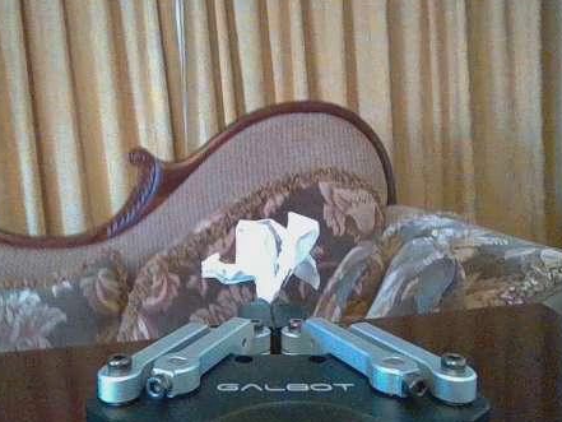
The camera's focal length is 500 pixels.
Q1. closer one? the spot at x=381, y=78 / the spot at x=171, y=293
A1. spot at x=171, y=293

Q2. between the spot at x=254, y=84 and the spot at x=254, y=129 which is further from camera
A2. spot at x=254, y=84

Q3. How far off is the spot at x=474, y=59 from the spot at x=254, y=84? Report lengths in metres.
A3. 0.98

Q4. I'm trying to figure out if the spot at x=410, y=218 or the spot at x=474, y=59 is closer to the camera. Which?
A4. spot at x=410, y=218

